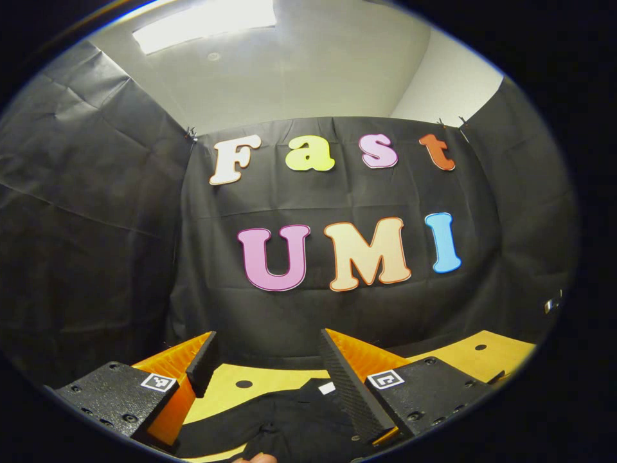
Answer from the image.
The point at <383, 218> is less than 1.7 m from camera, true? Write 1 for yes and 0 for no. 1
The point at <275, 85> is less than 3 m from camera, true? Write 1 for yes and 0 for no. 1
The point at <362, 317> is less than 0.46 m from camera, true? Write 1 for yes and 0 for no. 0
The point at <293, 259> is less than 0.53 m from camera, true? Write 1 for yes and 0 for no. 0
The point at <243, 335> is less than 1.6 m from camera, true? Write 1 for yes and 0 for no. 1
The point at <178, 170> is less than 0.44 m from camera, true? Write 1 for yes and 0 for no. 0
